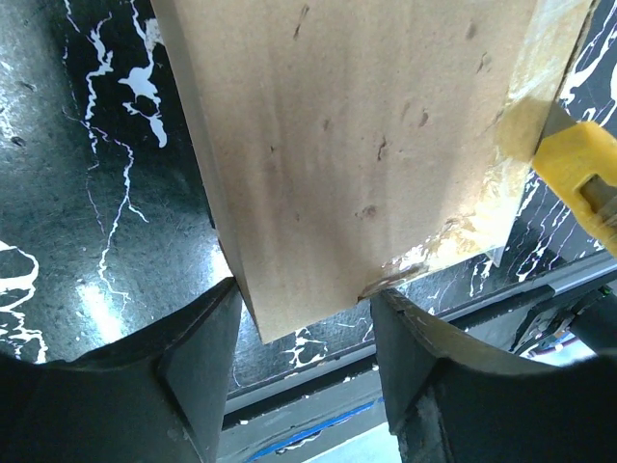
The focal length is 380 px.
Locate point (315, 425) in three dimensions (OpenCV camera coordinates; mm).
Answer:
(5, 167, 328)

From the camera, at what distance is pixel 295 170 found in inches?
3.52

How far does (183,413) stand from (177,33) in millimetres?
77

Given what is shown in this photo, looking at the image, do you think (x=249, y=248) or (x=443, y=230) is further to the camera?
(x=443, y=230)

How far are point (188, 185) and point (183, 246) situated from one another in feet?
0.097

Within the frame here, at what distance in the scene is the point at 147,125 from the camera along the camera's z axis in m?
0.124

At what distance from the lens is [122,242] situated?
146mm

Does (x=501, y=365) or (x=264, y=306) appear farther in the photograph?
(x=264, y=306)

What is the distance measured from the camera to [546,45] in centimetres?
9.5

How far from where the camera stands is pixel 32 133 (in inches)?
4.38

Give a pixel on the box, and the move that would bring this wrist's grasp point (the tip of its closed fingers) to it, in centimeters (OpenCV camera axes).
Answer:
(357, 145), offset (1.3, -4.1, -5.8)

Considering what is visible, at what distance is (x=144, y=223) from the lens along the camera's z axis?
0.475ft

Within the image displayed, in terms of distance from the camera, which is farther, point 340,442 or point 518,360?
point 340,442

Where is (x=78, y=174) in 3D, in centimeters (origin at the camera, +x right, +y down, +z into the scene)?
(-7.7, -2.0, 12.4)

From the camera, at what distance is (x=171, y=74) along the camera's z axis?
0.118 meters

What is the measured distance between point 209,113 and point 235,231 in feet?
0.103

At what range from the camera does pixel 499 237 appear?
14.1 centimetres

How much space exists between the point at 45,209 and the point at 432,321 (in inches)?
5.06
